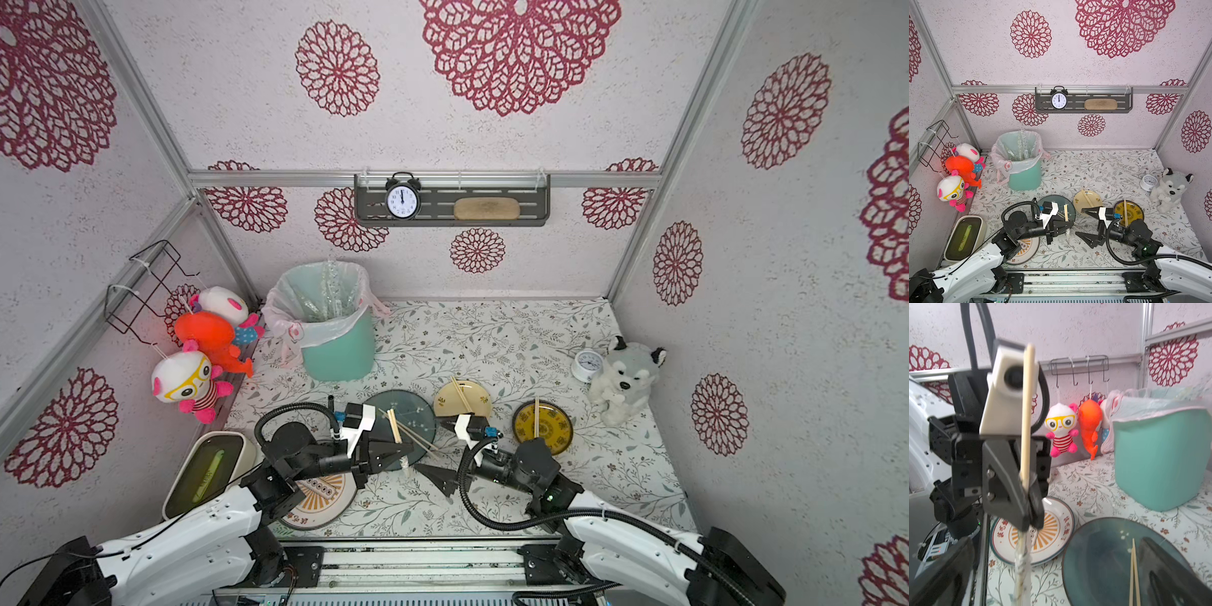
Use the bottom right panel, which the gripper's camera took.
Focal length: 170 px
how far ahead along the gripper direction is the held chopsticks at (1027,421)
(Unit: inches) 2 in forward.
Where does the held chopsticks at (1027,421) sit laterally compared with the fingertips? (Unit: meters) Maybe 0.02 m to the left.
